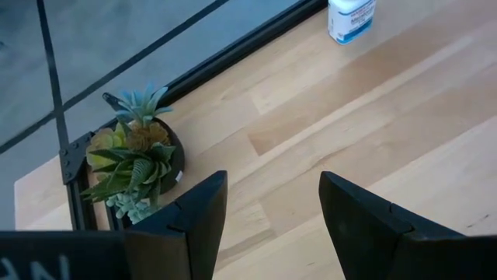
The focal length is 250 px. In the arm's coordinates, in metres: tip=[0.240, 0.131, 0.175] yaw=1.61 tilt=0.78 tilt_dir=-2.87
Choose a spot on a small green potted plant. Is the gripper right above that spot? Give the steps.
Small green potted plant: pixel (135, 152)
Going straight down, the gripper lands at: (299, 225)
Error right in the image ~ -0.151 m
Error up in the image ~ 0.064 m
Image right, in the arm's axes = (cos(yaw), sin(yaw)) = (cos(1.61), sin(1.61)) = (-0.039, 0.999)
Image up, in the arm's axes = (-sin(yaw), cos(yaw)) = (-0.999, -0.039)
Move = error right * image right + error up * image up = -0.151 * (-0.039, 0.999) + 0.064 * (-0.999, -0.039) = (-0.058, -0.153) m
New position = tip + move = (0.240, 0.131) + (-0.058, -0.153) = (0.182, -0.022) m
Distance to move = sqrt((-0.058)**2 + (-0.153)**2) = 0.164 m
Lined up (within 0.02 m)? 0.164 >= 0.02, so no
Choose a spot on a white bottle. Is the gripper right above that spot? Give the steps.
White bottle: pixel (351, 12)
Going straight down, the gripper lands at: (299, 225)
Error right in the image ~ 0.082 m
Error up in the image ~ 0.226 m
Image right, in the arm's axes = (cos(yaw), sin(yaw)) = (cos(1.61), sin(1.61)) = (-0.039, 0.999)
Image up, in the arm's axes = (-sin(yaw), cos(yaw)) = (-0.999, -0.039)
Move = error right * image right + error up * image up = 0.082 * (-0.039, 0.999) + 0.226 * (-0.999, -0.039) = (-0.229, 0.073) m
New position = tip + move = (0.240, 0.131) + (-0.229, 0.073) = (0.011, 0.204) m
Distance to move = sqrt((-0.229)**2 + 0.073**2) = 0.240 m
Lined up (within 0.02 m)? 0.240 >= 0.02, so no
